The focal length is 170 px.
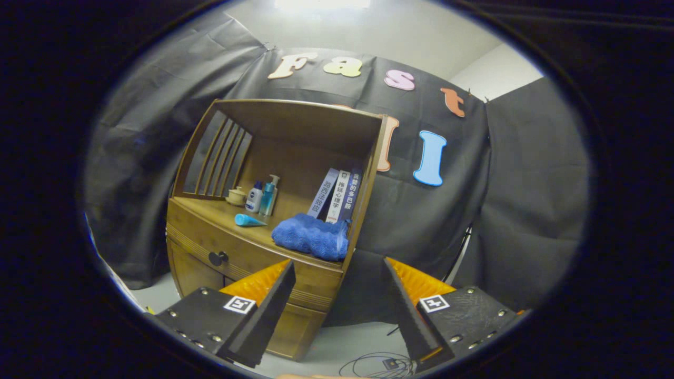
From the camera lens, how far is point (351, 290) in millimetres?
822

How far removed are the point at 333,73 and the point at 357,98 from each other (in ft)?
0.895

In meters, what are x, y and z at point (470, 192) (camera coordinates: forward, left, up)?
(0.865, -0.802, 0.026)

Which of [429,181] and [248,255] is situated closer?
[248,255]

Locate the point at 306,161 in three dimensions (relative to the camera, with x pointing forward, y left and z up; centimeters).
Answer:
(76.8, 16.7, 18.3)

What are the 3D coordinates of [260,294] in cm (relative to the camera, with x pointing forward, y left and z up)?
(8.0, 5.0, -6.8)

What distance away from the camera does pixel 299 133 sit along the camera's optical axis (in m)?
0.639

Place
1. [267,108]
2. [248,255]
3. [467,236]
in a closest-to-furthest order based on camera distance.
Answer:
[248,255] → [267,108] → [467,236]

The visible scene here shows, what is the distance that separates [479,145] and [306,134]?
3.542ft

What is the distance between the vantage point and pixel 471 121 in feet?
2.737

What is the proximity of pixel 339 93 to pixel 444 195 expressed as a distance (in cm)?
84.9

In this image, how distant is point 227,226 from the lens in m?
0.373

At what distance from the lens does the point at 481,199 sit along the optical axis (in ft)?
2.823

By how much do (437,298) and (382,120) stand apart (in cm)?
44.3

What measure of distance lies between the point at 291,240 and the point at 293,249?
0.087ft

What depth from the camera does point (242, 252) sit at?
0.340m

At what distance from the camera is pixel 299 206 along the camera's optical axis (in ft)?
2.507

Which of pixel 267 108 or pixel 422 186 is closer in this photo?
pixel 267 108

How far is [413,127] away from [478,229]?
0.843 metres

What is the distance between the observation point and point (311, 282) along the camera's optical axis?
33.5 cm

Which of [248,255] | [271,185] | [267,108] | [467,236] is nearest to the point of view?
[248,255]

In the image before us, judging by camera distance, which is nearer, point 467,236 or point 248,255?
point 248,255

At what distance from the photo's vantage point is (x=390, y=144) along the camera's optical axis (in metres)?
0.799
